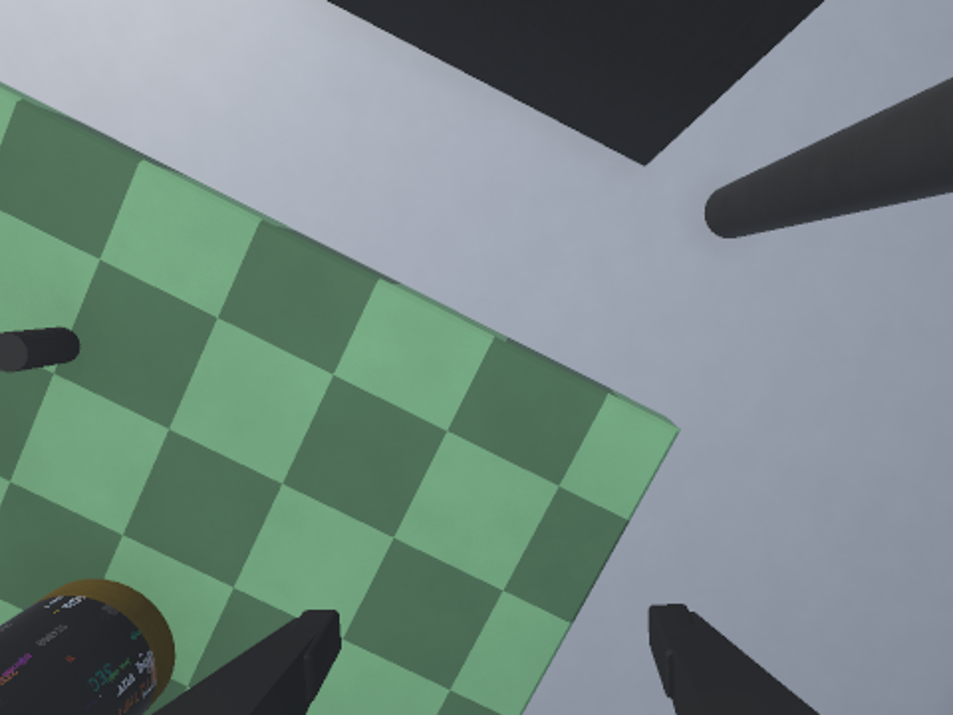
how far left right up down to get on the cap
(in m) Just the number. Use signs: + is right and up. [-0.190, 0.040]
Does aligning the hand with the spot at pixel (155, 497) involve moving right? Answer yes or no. no
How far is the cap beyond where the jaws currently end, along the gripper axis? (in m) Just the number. 0.118
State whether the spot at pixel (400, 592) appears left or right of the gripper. left
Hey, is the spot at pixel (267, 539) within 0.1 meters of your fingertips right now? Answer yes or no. no
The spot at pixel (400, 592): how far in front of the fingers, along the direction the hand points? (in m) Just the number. 0.147
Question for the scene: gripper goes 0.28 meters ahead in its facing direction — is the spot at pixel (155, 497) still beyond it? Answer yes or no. no
